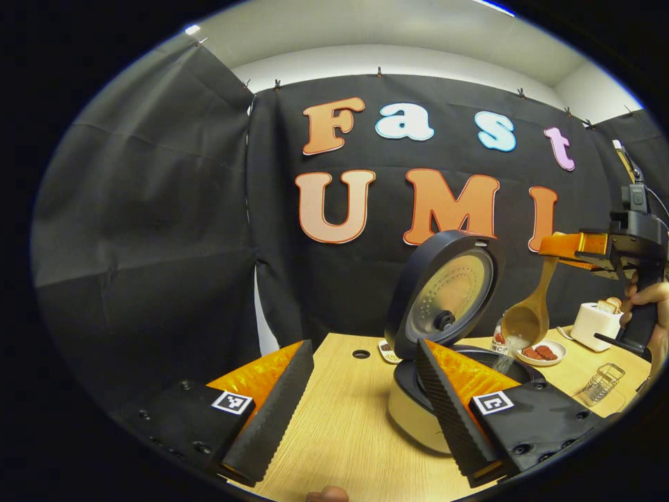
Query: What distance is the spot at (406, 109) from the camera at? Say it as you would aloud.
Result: seventy-two centimetres
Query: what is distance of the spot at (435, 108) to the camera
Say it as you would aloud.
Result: sixty-nine centimetres
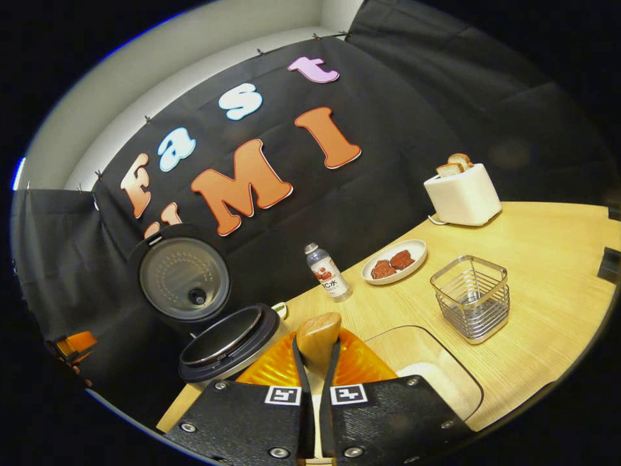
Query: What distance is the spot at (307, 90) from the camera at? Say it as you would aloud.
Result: seventy-two centimetres
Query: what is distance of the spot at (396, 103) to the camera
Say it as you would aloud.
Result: seventy-one centimetres
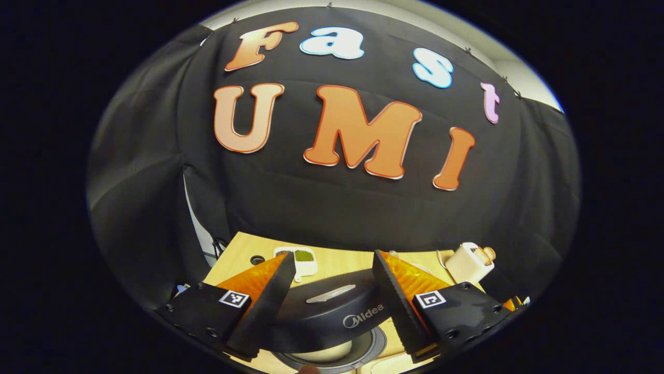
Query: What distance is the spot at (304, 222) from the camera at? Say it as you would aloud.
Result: sixty-eight centimetres
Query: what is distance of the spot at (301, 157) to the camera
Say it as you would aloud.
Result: fifty-six centimetres
